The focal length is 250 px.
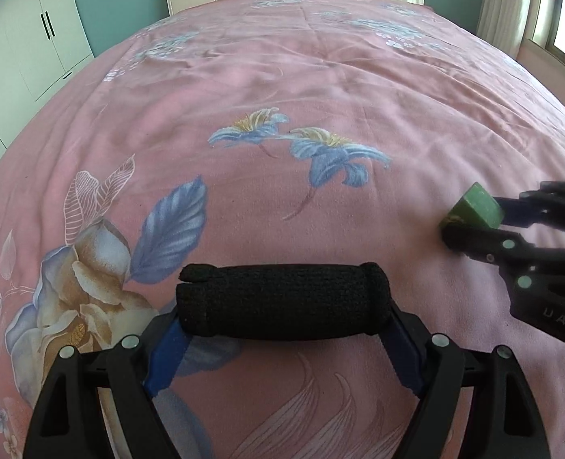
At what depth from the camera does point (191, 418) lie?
0.276 feet

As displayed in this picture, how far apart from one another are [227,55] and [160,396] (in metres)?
0.413

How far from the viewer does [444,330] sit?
10.4 cm

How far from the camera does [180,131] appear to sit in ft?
0.642

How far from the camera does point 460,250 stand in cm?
11.9

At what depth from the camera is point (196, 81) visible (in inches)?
9.88

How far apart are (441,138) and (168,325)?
0.243 meters

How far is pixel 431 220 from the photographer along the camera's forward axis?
137mm

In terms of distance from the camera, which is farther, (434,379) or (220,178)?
(220,178)

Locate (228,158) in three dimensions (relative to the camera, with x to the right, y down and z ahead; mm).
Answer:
(-39, -50, 169)

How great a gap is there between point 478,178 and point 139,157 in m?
0.290

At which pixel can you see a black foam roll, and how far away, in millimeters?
(283, 300), 90 millimeters

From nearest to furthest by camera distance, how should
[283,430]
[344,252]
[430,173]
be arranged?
1. [283,430]
2. [344,252]
3. [430,173]

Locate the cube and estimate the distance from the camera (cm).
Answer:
[475, 210], 10.9 cm

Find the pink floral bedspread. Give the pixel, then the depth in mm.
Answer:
(326, 78), 241 mm

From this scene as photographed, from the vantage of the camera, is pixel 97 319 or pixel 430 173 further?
pixel 430 173

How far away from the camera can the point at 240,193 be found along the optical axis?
0.500ft

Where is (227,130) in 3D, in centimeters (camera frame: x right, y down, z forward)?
(-4.5, -8.1, 18.9)

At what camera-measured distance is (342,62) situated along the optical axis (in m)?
0.283

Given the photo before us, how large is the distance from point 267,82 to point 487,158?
243mm
